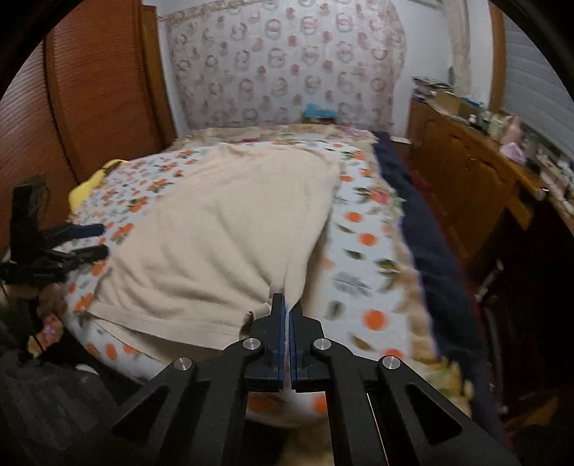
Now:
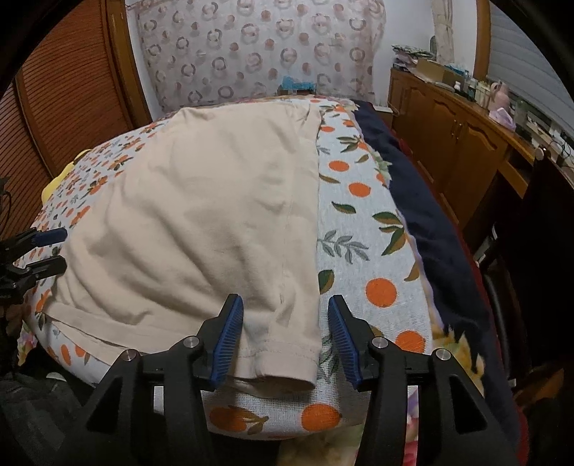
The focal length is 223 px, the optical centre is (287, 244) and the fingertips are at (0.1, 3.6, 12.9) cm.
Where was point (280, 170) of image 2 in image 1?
[304, 219]
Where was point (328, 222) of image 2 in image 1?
[339, 265]
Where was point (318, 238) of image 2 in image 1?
[331, 277]
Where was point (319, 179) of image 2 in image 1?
[335, 227]
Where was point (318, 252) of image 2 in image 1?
[331, 288]
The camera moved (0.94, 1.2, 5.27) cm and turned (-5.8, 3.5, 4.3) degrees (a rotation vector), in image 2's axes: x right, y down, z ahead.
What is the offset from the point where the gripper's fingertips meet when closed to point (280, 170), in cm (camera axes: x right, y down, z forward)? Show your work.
In image 1: (304, 219)
Lens distortion: too large to triangulate
Depth ≈ 18.0 cm
Right of the camera ≈ -0.5 cm
Down from the camera ≈ -6.2 cm
Offset = (right, down, depth) - fingertips = (-0.5, -6.2, 18.0) - (0.1, 3.6, 12.9) = (-0.6, -9.8, 5.1) cm
Between the fingers? no
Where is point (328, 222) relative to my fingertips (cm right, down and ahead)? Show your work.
In image 1: (339, 265)
Lens distortion: too large to triangulate
Depth ≈ 15.9 cm
Right of the camera = (x - centre x) × depth / focal length = (328 - 287) × 15.9 / 223 = 2.9 cm
Down from the camera = (y - centre y) × depth / focal length = (222 - 244) × 15.9 / 223 = -1.6 cm
Offset = (right, down, depth) - fingertips = (2.9, -1.6, 15.9) - (0.1, 3.6, 12.9) = (2.8, -5.2, 3.0) cm
Between the fingers? no
